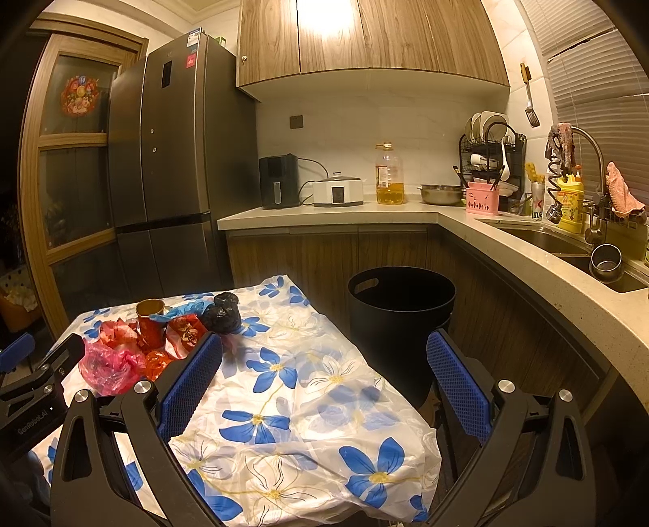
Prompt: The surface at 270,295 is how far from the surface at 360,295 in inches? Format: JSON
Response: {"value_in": 9.9}

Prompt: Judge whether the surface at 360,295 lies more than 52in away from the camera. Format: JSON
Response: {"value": false}

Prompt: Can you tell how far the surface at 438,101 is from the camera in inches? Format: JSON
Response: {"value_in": 48.5}

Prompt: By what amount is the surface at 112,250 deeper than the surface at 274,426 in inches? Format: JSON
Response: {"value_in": 34.4}

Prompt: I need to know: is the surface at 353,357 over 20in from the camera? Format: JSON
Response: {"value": false}

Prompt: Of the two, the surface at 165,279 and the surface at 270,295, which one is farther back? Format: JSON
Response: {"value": "surface at 165,279"}

